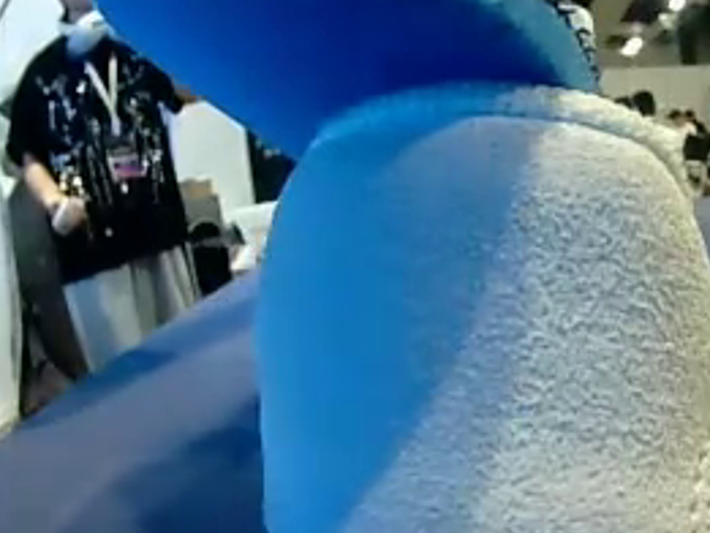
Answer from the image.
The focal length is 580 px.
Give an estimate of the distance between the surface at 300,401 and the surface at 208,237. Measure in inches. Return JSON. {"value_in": 150.0}
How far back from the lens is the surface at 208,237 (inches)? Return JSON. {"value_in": 147.2}
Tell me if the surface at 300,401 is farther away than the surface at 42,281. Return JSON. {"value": false}
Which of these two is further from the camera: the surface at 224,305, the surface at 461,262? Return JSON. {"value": "surface at 224,305"}
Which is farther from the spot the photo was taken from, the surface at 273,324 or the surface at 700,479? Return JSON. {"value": "surface at 273,324"}
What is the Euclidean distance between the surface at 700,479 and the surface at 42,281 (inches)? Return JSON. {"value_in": 115.2}
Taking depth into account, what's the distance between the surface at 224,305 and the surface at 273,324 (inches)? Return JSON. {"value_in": 20.8}
